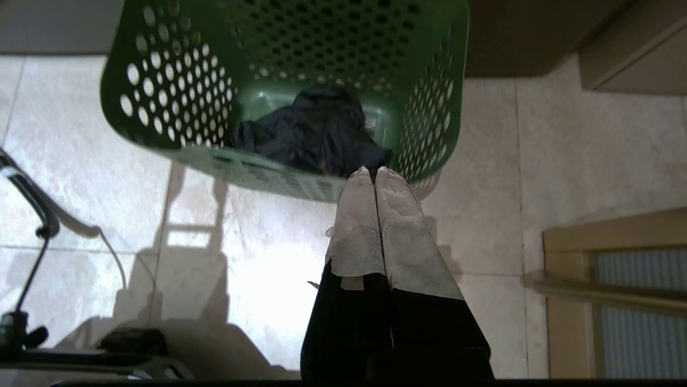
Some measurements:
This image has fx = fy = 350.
Q1. Find the real distance, not the image one, between the spot at pixel [87, 97] and the clothes near [316, 135]. (in m) Answer in JSON.
A1. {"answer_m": 0.481}

Q2. For the clothes near [316, 135] and the spot at pixel [156, 36], which is farther from the camera? Answer in JSON.
A2. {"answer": "clothes near [316, 135]"}

Q3. Does the spot at pixel [87, 97] appear closer to the camera than the spot at pixel [411, 54] in this picture? Answer in JSON.
A3. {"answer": false}

Q4. How far is the spot at pixel [201, 267] from me, looking through this camera (m)? Answer in JSON.
A4. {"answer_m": 0.607}

Q5. In three-dimensional space, how far apart are the spot at pixel [437, 155] and the spot at pixel [201, 267] (m)? Answer in JSON.
A5. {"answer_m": 0.453}

Q6. Which one's nearer, the spot at pixel [437, 155] or the spot at pixel [404, 53]? Answer in JSON.
A6. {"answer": "spot at pixel [437, 155]"}

Q7. Tell me the distance between the camera and the spot at pixel [575, 141]. (in m) Answer in JSON.
A7. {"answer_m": 0.657}

Q8. What's the straight distance from the spot at pixel [156, 36] over to the spot at pixel [575, 141] (m)? Answer in JSON.
A8. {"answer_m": 0.718}

